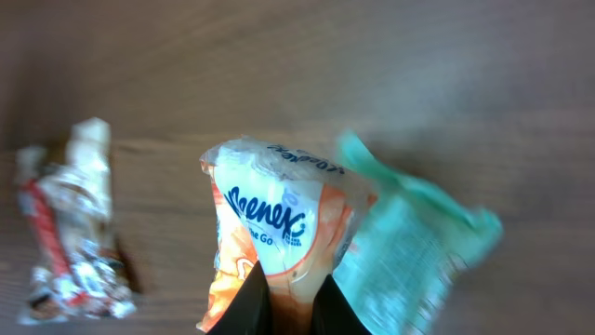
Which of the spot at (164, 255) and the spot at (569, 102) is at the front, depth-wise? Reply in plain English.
Between the spot at (164, 255) and the spot at (569, 102), the one that comes first in depth is the spot at (569, 102).
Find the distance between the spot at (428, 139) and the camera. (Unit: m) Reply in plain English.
The image puts the spot at (428, 139) at a depth of 0.225 meters.
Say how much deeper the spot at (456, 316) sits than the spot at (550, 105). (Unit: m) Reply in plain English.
The depth of the spot at (456, 316) exceeds that of the spot at (550, 105) by 0.030 meters.
